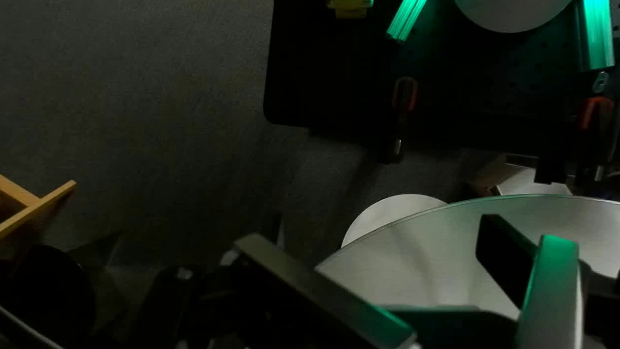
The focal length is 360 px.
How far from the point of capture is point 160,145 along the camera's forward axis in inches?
69.31

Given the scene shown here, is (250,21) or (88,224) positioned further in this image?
(88,224)

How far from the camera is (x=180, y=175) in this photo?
1.763 m

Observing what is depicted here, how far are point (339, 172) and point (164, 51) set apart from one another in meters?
0.991

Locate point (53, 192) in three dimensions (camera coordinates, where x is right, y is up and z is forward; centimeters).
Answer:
(-127.3, -8.8, 182.1)

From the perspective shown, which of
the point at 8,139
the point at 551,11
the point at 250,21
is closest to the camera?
the point at 551,11

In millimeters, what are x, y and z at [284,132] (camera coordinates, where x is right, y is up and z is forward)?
(-116, 194, 1665)

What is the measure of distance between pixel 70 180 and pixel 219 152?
0.803 m

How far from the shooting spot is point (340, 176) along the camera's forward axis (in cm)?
164.4

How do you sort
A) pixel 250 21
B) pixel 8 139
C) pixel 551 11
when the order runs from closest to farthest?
pixel 551 11
pixel 250 21
pixel 8 139

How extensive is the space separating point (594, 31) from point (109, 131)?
189.2cm

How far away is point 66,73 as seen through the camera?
1.784m

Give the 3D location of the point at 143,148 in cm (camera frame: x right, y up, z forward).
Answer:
(-80.9, 12.4, 177.5)

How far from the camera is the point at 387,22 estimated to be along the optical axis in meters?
0.476

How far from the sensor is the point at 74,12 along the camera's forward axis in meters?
1.746

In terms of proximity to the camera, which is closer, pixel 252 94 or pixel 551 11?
pixel 551 11

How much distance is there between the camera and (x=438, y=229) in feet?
1.603

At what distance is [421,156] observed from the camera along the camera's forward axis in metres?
1.581

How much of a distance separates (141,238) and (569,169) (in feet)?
6.013

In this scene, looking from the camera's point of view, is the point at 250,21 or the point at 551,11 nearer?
the point at 551,11

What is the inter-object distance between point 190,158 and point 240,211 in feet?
1.147

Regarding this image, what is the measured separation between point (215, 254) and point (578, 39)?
5.402 ft

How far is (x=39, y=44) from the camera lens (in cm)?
178.6
